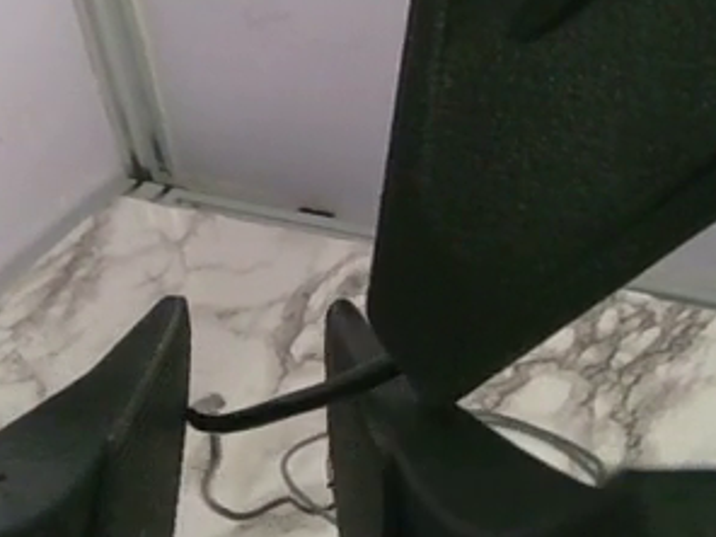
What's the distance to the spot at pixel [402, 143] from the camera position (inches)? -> 3.7 inches
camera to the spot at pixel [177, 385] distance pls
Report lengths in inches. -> 5.0 inches
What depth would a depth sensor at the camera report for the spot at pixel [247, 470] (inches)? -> 18.9 inches
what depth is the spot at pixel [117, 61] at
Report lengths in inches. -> 28.3 inches
